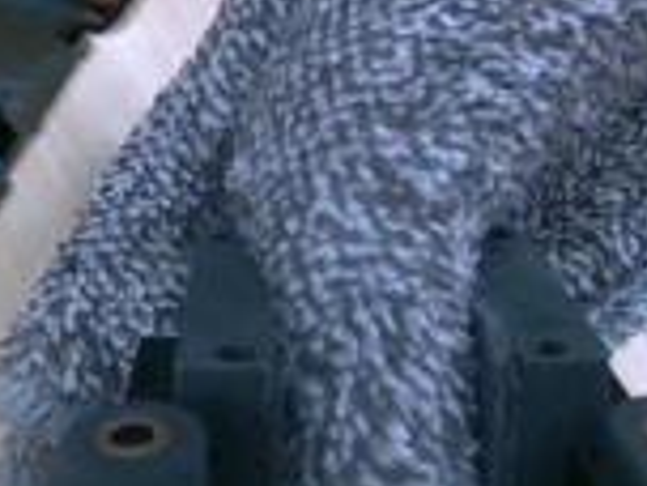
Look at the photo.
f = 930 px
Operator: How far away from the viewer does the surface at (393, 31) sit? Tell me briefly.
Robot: Roughly 8.5 cm.
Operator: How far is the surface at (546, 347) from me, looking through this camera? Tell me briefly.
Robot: Its depth is about 7.5 cm.
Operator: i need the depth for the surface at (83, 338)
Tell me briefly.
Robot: Close to 8.9 cm.
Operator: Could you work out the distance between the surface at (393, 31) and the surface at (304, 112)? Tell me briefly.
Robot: The distance is about 1.1 cm.
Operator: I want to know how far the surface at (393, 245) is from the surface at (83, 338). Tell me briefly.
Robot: ~3.2 cm
